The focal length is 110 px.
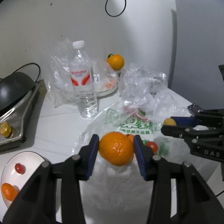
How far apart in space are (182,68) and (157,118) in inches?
17.01

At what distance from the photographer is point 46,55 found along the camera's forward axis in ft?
1.44

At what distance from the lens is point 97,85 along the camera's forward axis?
1.278ft

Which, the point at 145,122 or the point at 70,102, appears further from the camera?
the point at 70,102

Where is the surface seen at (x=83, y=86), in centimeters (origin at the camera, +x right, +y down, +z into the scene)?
(-7.5, -6.6, 26.6)

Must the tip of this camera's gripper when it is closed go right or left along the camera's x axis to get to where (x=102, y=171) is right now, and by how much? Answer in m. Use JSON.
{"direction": "left", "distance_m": 0.023}

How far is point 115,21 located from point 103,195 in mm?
751

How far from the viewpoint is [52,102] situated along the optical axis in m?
0.42

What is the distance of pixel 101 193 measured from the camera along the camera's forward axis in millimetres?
148

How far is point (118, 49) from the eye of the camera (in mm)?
570

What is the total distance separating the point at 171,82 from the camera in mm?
882

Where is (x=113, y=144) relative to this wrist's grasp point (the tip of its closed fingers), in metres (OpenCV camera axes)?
(-0.003, -0.001, -0.026)

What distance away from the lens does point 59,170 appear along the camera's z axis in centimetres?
6.5

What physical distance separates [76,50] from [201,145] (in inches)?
12.12

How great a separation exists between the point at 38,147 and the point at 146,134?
11.81 inches

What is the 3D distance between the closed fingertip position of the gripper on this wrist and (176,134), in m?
0.09

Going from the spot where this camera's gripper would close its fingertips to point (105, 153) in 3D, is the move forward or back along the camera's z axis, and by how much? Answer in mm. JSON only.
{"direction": "back", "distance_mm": 26}

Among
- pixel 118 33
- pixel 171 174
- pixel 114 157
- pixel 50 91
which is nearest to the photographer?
pixel 171 174

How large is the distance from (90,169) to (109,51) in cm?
63.4

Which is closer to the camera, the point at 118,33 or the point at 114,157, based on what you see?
the point at 114,157

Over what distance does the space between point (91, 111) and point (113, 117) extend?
0.08 metres

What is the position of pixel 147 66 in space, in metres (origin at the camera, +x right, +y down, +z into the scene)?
(0.265, -0.339, 0.707)

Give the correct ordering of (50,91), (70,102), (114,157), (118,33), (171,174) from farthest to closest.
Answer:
(118,33)
(70,102)
(50,91)
(114,157)
(171,174)

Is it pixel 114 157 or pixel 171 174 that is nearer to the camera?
pixel 171 174

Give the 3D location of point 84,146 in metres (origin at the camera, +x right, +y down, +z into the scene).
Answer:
(-0.026, 0.033, 0.095)

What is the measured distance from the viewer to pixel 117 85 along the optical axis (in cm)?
43.0

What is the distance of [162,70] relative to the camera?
774 mm
